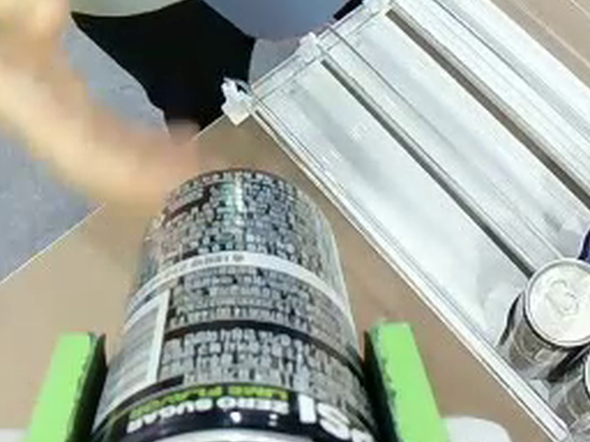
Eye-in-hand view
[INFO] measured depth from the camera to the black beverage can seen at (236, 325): 130 millimetres
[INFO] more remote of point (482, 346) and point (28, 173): Point (28, 173)
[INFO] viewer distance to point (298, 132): 641 millimetres
